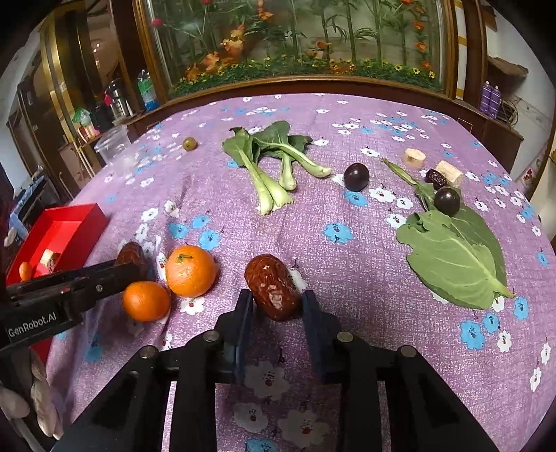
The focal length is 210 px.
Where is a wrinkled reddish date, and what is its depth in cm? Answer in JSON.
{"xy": [267, 275], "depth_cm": 12.0}
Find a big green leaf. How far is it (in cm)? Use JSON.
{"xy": [456, 269], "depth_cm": 11.7}
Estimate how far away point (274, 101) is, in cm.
44.0
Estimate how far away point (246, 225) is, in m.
0.180
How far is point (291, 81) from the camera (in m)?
0.914
